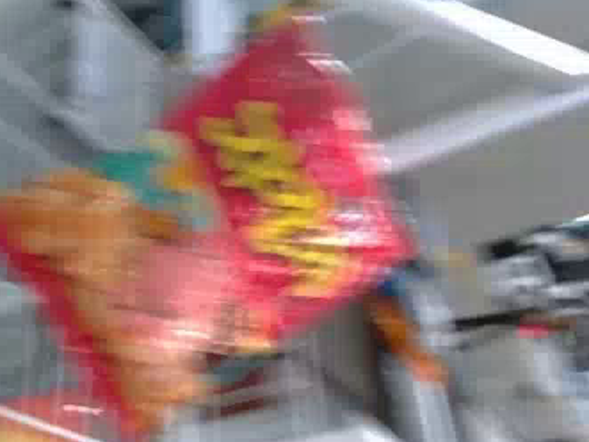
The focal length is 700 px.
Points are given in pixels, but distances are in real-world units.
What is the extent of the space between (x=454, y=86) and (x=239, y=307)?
163.4cm

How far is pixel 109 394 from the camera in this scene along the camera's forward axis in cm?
38.4

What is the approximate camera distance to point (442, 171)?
209.6 centimetres

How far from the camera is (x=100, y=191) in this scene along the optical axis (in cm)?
36.3

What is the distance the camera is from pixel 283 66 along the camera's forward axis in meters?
0.414

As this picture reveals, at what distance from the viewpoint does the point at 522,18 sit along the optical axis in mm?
1871

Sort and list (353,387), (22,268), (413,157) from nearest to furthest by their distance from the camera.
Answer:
(22,268) → (413,157) → (353,387)

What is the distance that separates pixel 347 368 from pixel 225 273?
1.009 metres

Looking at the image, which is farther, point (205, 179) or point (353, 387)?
point (353, 387)

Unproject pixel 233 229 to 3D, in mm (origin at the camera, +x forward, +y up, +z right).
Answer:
(405, -5, -36)

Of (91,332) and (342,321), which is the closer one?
(91,332)

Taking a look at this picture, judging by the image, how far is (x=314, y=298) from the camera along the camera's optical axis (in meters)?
0.436

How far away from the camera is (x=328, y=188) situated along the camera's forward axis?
0.419 m

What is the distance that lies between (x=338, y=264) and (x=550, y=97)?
166mm

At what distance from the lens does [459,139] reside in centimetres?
47.2

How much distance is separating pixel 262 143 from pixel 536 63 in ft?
0.536

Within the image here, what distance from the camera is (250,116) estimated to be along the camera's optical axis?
16.32 inches

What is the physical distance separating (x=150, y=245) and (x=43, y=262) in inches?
2.30

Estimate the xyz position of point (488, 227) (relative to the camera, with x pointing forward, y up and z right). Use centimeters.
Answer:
(227.7, -1.9, 59.3)

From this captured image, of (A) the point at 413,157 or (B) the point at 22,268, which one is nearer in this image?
(B) the point at 22,268

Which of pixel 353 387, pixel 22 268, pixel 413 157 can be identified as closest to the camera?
pixel 22 268

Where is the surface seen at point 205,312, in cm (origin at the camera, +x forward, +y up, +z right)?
(39.1, -5.2, -5.0)
